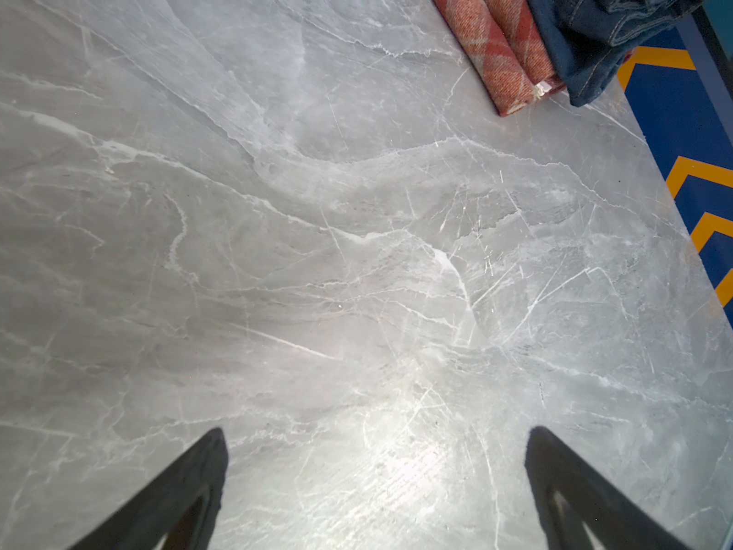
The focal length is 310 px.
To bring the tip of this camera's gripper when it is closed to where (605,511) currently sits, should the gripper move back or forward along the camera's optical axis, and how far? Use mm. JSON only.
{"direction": "back", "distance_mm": 31}

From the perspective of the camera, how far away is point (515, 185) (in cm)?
28.2

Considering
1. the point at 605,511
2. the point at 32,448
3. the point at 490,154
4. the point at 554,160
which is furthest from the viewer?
the point at 554,160

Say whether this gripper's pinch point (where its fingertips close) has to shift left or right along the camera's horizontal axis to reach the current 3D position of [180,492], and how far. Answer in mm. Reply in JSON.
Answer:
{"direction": "left", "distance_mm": 46}

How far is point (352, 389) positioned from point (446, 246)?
124mm

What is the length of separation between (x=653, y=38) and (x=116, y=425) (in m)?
0.669

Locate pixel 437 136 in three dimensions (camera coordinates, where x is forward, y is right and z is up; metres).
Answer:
(0.258, 0.061, 0.111)

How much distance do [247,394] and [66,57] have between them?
19.9 cm

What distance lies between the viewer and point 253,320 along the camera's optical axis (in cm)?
18.4

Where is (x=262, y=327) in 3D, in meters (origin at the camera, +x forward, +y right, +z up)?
(0.185, -0.061, -0.028)

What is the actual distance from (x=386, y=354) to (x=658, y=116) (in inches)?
20.61

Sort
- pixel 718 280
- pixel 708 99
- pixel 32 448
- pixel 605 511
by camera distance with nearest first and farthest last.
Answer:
1. pixel 605 511
2. pixel 32 448
3. pixel 708 99
4. pixel 718 280

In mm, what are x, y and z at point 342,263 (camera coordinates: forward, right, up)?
(209, -16, 8)

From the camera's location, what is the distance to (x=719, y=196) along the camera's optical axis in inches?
15.60

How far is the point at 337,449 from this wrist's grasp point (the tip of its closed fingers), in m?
0.107

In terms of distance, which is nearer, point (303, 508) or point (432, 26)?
point (303, 508)

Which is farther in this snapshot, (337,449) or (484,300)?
(484,300)

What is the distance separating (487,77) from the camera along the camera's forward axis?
0.277 metres

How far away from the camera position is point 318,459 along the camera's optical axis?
18.3 cm

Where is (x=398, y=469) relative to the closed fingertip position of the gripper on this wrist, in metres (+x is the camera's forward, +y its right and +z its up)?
(0.104, 0.017, -0.067)

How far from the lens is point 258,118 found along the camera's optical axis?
20.6 cm

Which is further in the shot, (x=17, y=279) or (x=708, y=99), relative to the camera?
(x=708, y=99)

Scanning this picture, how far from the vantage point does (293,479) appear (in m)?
0.177

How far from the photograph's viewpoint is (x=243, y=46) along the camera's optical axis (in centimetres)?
21.1

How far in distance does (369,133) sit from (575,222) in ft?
0.751

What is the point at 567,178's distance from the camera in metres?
0.313
